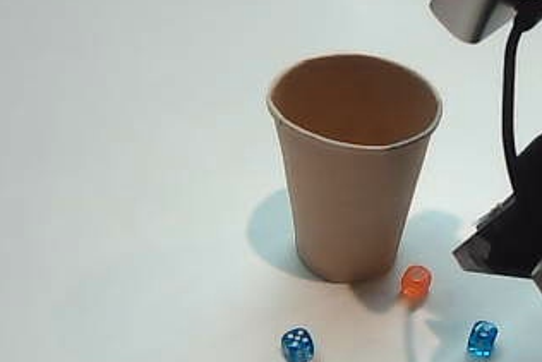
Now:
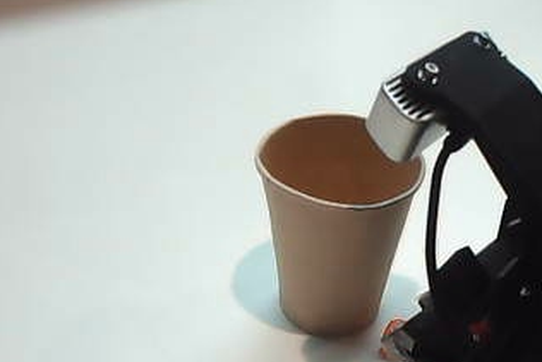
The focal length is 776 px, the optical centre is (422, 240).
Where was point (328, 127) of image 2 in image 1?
[341, 68]
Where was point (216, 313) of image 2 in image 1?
[233, 261]
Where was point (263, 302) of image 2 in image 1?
[278, 249]
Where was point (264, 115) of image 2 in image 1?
[277, 62]
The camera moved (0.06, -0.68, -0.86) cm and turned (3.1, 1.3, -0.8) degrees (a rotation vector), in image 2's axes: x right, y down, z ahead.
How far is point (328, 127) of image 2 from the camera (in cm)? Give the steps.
Same point in image 1: (341, 68)
Lens distortion: small
Without the rotation = (341, 68) rotated by (-3.1, -1.3, 0.8) degrees = (326, 110)
Parallax in y = 110 − 127 = -17 px
Pixels from centre = 110 − 240 = -130 px
Depth = (focal length × move down − pixels from centre × move ahead) / parallax = (776 × (-0.68) − (-130) × (-0.86)) / (-17) = (-527.68 − 111.8) / (-17) = -639.48 / (-17) = 37.6 cm
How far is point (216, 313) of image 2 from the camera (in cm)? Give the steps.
Same point in image 1: (233, 261)
Lens distortion: small
Without the rotation = (233, 261) rotated by (-3.1, -1.3, 0.8) degrees = (213, 301)
Parallax in y = 301 − 313 = -12 px
Pixels from centre = 301 − 240 = 61 px
Depth = (focal length × move down − pixels from centre × move ahead) / parallax = (776 × (-0.68) − 61 × (-0.86)) / (-12) = (-527.68 − (-52.46)) / (-12) = -475.22 / (-12) = 39.6 cm
